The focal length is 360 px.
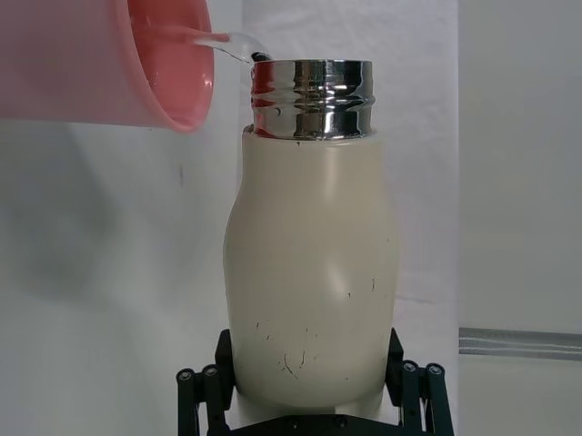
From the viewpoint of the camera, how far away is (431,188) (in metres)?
0.501

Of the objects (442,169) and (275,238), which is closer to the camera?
(275,238)

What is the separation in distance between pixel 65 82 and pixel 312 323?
0.110 metres

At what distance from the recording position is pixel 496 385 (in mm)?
697

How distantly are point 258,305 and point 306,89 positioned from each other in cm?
7.5

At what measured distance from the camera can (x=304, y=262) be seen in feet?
0.389

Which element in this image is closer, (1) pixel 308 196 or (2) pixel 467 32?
(1) pixel 308 196

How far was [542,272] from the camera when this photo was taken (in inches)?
27.76

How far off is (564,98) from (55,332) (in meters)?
0.892

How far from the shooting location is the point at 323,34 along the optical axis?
0.531 meters

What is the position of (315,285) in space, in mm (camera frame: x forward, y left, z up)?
(120, -7, -21)

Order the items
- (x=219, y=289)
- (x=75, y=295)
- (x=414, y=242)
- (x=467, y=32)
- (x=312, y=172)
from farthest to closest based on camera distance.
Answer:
(x=467, y=32) → (x=414, y=242) → (x=219, y=289) → (x=75, y=295) → (x=312, y=172)

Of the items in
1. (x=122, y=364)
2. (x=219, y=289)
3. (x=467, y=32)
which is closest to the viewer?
(x=122, y=364)

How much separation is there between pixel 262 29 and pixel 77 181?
45.1 cm

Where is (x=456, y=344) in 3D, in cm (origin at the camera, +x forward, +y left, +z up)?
(49.4, -22.6, -16.8)

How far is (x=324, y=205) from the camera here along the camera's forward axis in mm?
115

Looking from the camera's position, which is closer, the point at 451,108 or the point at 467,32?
the point at 451,108

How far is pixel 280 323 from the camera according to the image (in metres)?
0.128

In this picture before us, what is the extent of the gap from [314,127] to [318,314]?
0.063 m

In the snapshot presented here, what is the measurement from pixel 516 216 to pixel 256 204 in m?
0.753

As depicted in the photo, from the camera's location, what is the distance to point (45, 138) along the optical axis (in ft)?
0.553

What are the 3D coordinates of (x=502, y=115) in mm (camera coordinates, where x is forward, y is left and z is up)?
(721, -423, 220)

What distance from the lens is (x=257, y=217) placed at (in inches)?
4.80
